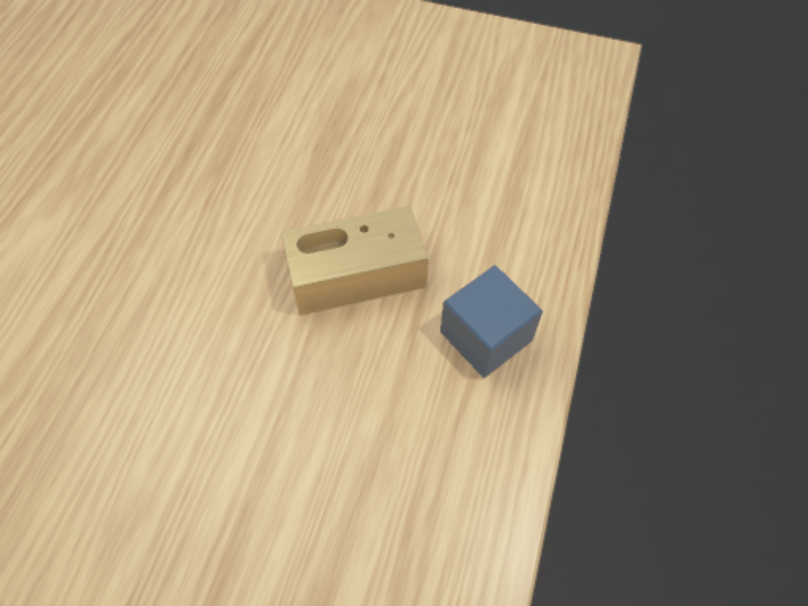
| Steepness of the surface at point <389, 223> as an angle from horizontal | 0 deg |
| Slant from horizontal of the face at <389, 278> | 90 deg |
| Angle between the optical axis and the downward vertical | 30 deg |
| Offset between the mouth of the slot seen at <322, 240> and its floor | 14 millimetres |
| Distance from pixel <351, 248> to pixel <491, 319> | 100 millimetres |
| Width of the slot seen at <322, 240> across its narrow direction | 15 millimetres |
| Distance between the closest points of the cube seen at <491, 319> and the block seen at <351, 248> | 31 millimetres |
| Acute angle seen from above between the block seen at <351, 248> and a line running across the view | 14 deg |
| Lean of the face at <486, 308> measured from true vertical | 90 deg |
